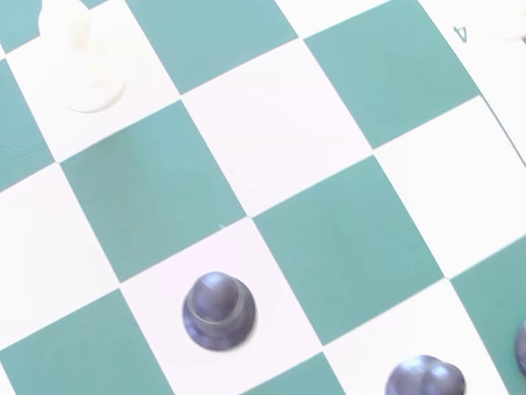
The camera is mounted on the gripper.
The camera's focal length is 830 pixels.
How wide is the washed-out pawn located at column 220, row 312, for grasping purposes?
1.8 cm.
